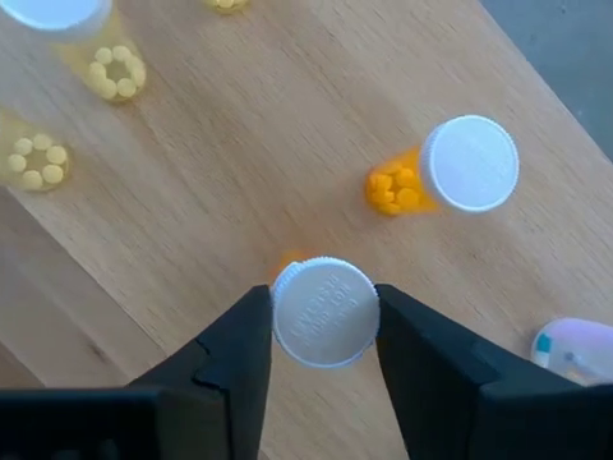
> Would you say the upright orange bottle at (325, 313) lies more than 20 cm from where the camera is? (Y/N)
N
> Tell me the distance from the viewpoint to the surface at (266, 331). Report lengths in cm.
About 8.8 cm
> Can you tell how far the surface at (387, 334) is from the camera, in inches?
About 3.7 in
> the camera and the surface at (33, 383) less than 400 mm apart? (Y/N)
Y
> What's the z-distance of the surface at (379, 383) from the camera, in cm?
About 17.1 cm
